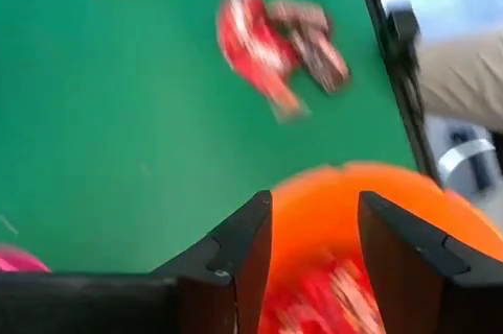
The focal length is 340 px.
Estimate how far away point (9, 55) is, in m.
0.427
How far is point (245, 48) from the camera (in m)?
0.400
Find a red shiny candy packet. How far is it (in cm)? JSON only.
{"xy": [259, 53], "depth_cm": 39.5}
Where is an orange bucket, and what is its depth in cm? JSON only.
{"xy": [315, 198], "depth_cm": 20.5}
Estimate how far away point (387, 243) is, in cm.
8.0
